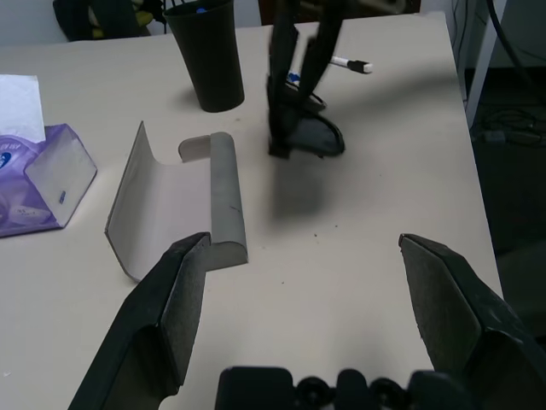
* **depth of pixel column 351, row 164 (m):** 0.30
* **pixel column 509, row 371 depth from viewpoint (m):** 0.07
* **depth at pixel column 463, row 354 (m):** 0.08
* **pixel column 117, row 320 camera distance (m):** 0.07
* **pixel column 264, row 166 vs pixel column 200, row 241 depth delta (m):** 0.20
